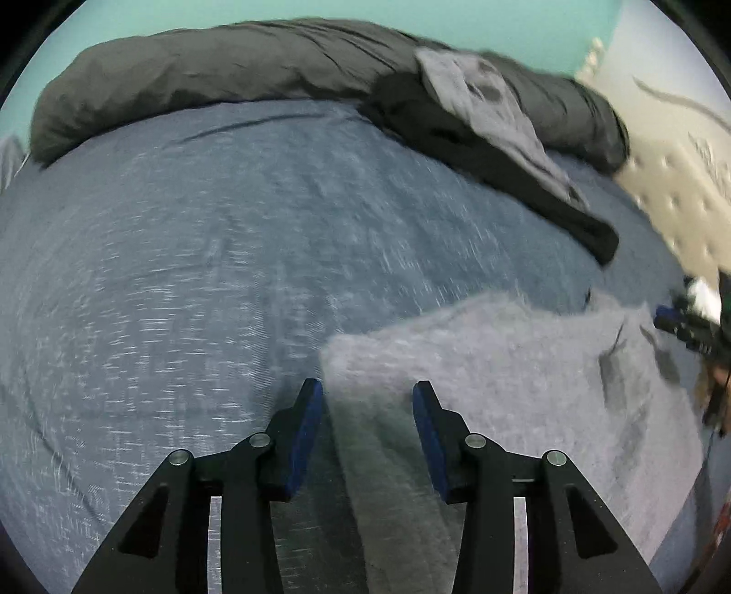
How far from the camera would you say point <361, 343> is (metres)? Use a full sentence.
The estimated depth of point <361, 343> from the camera is 0.174m.
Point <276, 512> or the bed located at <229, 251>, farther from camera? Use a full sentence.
From the camera's viewpoint, the farther of point <276, 512> and the bed located at <229, 251> is the bed located at <229, 251>.
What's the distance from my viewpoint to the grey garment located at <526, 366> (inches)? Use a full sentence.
The distance between the lens and the grey garment located at <526, 366> is 7.0in.
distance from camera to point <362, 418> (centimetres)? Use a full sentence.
Seen from the camera, point <362, 418> lies at a depth of 15.1cm.
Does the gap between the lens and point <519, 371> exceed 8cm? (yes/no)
Yes
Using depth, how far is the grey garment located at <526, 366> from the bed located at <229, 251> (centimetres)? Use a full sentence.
The vector from the grey garment located at <526, 366> to the bed located at <229, 251> has a length of 24.4cm.
